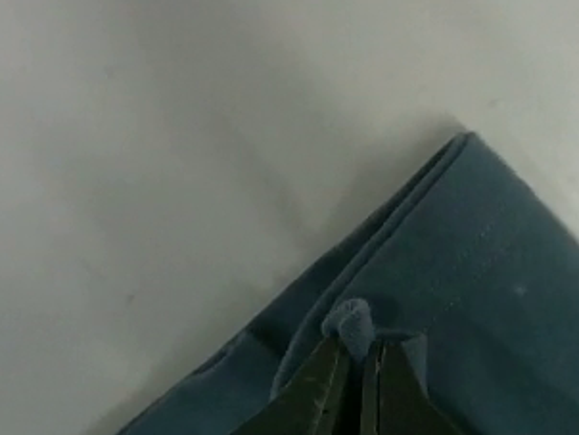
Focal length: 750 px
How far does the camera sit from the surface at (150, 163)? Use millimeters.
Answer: 209 mm
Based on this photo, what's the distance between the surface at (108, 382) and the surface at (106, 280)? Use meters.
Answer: 0.029 m
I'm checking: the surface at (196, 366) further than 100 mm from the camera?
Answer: Yes
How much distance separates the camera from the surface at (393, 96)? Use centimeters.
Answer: 19.4 cm
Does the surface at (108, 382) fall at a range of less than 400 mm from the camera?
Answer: Yes
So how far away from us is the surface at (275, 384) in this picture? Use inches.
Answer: 7.9 in
